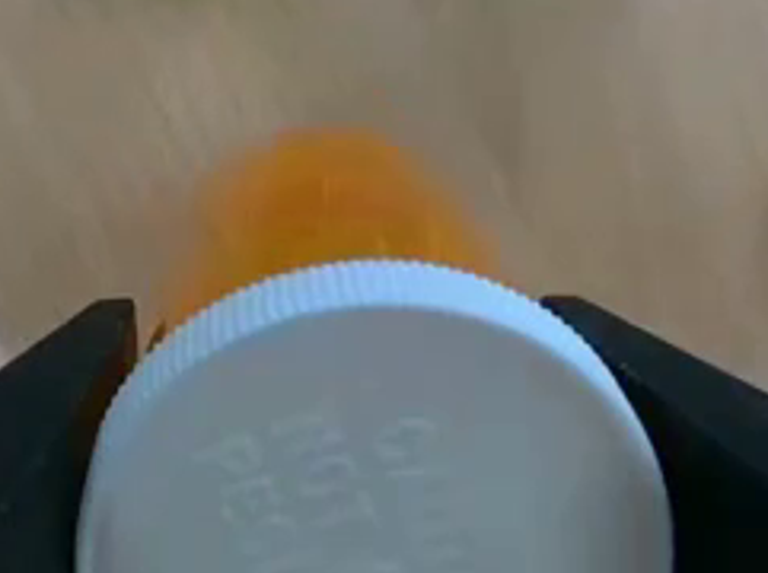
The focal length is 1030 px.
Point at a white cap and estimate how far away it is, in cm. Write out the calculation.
Location: (374, 520)
Opposite edges: (84, 509), (664, 509)
Apparent size = 664 - 84 = 580 px
Physical size: about 4.3 cm
Depth = focal length * physical size / apparent size = 1030 * 4.3 / 580 = 7.6 cm
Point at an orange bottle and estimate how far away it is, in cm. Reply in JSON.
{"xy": [323, 202], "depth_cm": 15.0}
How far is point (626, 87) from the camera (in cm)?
15.6
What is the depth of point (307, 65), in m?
0.153
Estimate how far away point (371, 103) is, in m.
0.153
